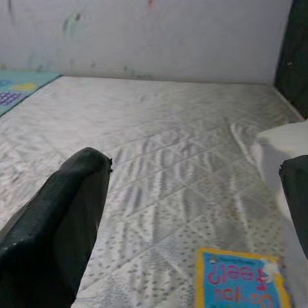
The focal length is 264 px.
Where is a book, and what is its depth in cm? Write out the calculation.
Position in the image: (239, 280)
Opposite edges: (196, 277), (284, 277)
Size in the image = 284 − 196 = 88 px
True size ≈ 16.8 cm
Distance from the camera = focal length × true size ÷ size in the image = 264 × 16.8 ÷ 88 = 50.4 cm
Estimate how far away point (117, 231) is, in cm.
57.6
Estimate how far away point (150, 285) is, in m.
0.474
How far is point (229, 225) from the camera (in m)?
0.607
